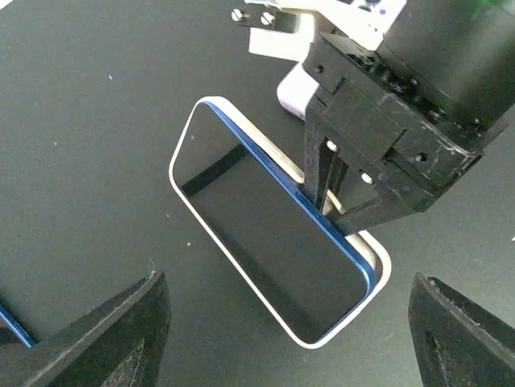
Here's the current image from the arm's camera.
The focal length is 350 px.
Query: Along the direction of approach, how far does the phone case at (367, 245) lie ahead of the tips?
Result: 0.074 m
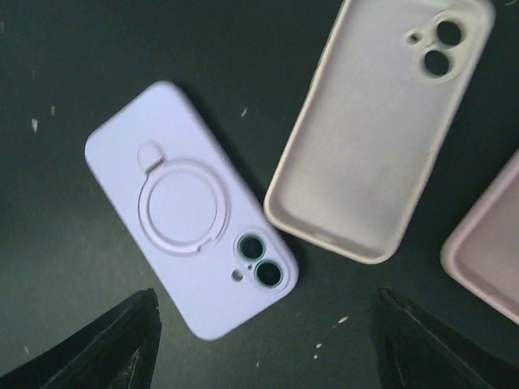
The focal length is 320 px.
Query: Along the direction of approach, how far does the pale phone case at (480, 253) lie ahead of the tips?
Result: 0.063 m
